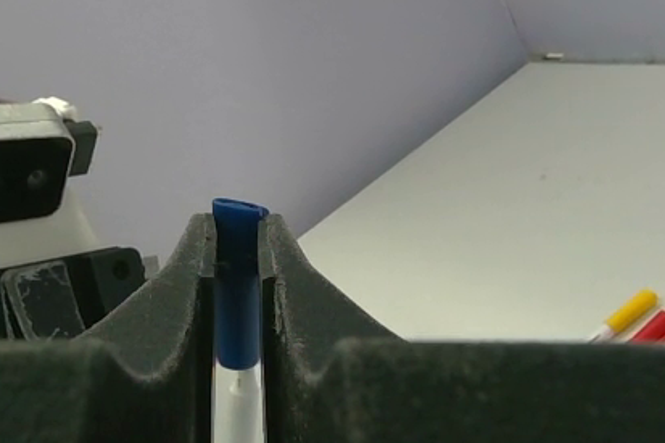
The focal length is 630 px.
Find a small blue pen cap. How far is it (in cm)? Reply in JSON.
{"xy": [239, 211], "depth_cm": 13.7}
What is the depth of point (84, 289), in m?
0.224
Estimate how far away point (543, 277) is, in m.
0.527
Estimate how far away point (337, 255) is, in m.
0.745
